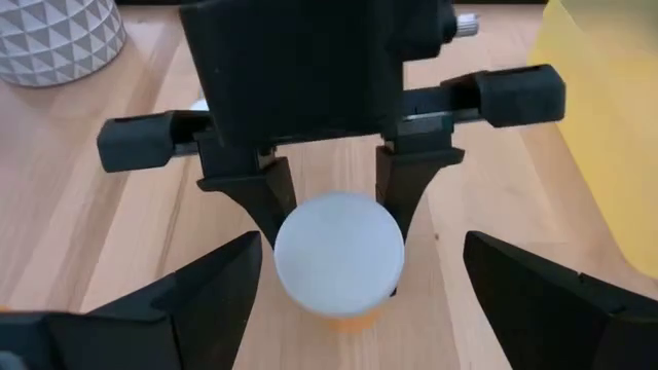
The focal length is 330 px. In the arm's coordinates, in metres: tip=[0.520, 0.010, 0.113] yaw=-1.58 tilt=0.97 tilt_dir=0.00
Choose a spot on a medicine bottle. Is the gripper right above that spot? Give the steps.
Medicine bottle: at (339, 255)
Going straight down, the gripper lands at: (361, 248)
Gap right in the image: about -0.007 m
Gap up in the image: about -0.002 m
Image right, in the arm's axes = (cos(yaw), sin(yaw)) = (cos(-1.58), sin(-1.58)) = (-0.009, -1.000)
Image up, in the arm's axes = (-sin(yaw), cos(yaw)) = (1.000, -0.009)
Move = gap right * image right + gap up * image up = -0.007 * (-0.009, -1.000) + (-0.002) * (1.000, -0.009) = (-0.002, 0.007) m
Goal = tip + move = (0.520, 0.010) + (-0.002, 0.007) = (0.518, 0.017) m
Distance to move = sqrt((-0.002)^2 + 0.007^2) = 0.007 m
Lined up (within 0.02 m)? 0.007 < 0.02, so yes
